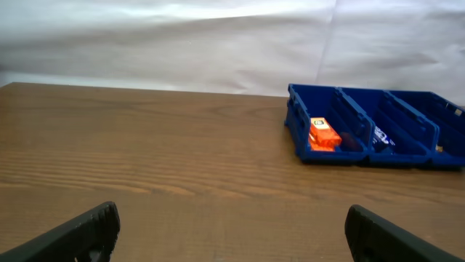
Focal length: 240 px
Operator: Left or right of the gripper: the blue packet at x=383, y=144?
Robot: right
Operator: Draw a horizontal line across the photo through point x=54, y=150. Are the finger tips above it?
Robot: no
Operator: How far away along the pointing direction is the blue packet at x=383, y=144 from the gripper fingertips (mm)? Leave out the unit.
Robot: 275
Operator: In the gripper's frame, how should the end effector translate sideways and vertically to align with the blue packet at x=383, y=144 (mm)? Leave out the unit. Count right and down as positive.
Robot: [236, 114]
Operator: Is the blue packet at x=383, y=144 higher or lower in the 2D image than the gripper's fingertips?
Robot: higher
